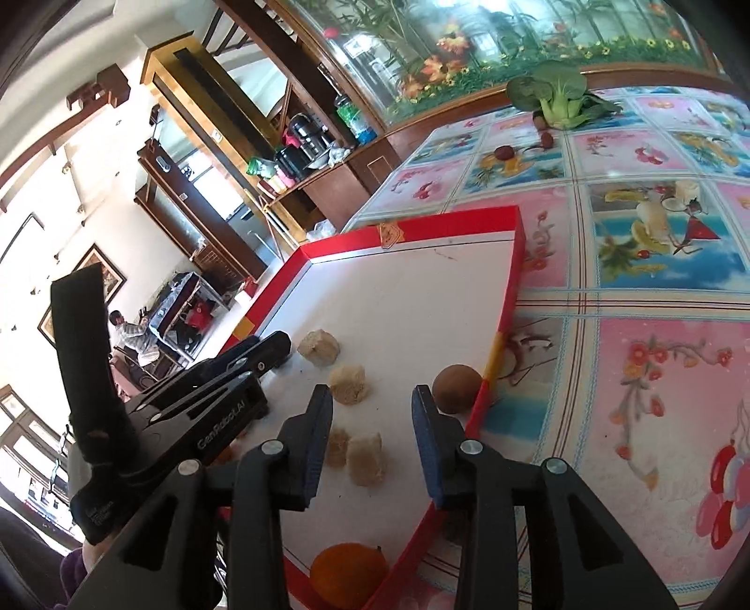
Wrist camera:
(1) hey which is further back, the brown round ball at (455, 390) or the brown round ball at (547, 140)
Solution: the brown round ball at (547, 140)
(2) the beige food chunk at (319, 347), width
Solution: 2.8 centimeters
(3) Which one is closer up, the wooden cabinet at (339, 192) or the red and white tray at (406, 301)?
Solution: the red and white tray
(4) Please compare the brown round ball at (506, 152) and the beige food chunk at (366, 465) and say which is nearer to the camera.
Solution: the beige food chunk
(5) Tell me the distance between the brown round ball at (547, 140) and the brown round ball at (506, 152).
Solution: 6.0 centimeters
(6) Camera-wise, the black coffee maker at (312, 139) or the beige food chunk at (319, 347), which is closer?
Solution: the beige food chunk
